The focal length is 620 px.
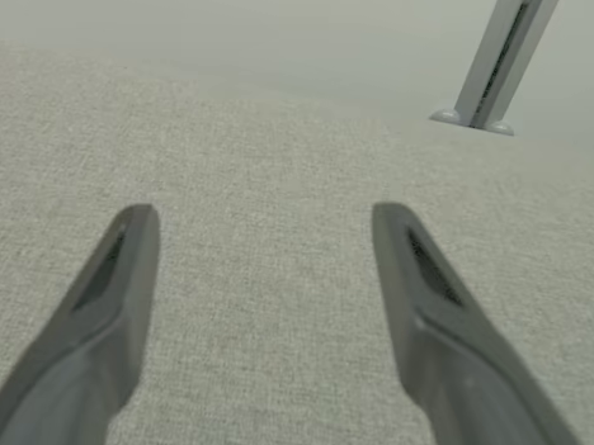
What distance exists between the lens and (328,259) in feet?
0.922

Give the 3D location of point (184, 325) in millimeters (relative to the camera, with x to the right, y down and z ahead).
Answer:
(-41, 37, 234)

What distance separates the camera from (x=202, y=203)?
0.965 ft

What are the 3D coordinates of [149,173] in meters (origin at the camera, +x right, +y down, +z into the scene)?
(-0.073, -0.024, 0.308)

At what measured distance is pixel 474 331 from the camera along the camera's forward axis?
0.083 meters

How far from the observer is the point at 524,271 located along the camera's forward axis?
0.996 feet

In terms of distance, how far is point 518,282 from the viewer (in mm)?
296

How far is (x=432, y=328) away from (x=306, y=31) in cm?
66.8

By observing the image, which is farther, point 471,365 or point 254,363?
point 254,363

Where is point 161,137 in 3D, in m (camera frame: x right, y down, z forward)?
(-0.074, -0.047, 0.340)

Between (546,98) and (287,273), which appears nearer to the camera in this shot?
(287,273)

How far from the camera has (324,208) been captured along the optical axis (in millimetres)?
314

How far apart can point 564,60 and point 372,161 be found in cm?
47.7

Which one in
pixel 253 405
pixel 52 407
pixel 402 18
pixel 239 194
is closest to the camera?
pixel 52 407

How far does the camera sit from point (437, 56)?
726 mm

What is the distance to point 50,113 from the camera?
34.0cm

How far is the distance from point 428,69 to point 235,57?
0.758 ft

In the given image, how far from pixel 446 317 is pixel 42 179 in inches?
9.68

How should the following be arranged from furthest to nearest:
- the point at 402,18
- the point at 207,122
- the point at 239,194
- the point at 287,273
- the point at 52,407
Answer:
the point at 402,18, the point at 207,122, the point at 239,194, the point at 287,273, the point at 52,407

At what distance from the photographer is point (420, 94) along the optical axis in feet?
2.490

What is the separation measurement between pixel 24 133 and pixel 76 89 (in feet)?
0.221

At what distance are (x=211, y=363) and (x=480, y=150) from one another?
262mm
